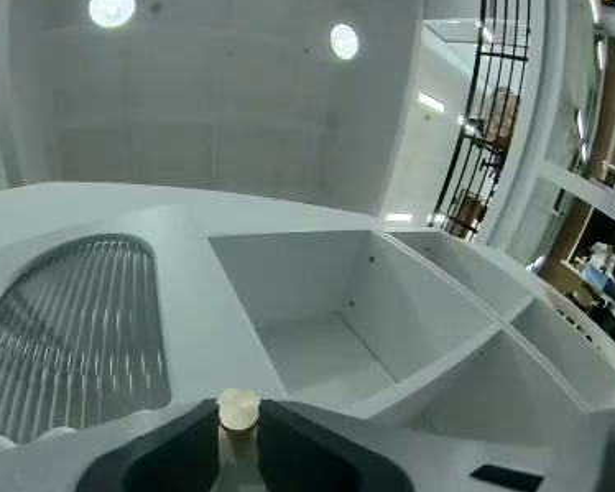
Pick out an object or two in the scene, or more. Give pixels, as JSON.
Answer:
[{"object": "ribbed panel", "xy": [64, 339]}, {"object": "small cream knob", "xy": [239, 410]}]

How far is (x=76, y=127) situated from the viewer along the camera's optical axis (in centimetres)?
246.2

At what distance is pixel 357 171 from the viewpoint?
16.832ft

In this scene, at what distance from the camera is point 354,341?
0.59 meters

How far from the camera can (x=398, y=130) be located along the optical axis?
14.869ft

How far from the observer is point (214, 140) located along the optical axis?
3.83m

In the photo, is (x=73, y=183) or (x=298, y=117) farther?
(x=298, y=117)

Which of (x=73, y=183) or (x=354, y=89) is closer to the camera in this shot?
(x=73, y=183)

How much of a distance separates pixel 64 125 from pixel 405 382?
4.47m

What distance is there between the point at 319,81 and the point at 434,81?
2542 mm

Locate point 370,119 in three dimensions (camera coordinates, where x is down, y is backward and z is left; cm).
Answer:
(-243.5, -476.7, -129.0)

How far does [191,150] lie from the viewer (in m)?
3.70

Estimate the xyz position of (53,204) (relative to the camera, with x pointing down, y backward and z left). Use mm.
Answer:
(-287, -913, 1354)

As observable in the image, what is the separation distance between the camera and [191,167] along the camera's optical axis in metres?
3.81

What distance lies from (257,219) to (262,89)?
3.70 metres

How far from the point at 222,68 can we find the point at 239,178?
1873 mm

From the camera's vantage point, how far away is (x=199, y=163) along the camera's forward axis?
12.703 feet

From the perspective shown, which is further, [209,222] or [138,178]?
[138,178]
